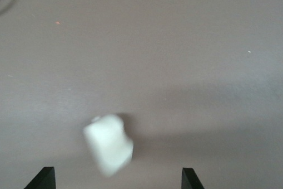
Are the gripper and the bun at (108,144) aligned to within 5 centimeters? Format: JSON
=> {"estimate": true}
How much farther forward along the gripper's axis is the bun at (108,144) than the fingertips? Answer in cm. Format: JSON
=> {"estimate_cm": 14.1}
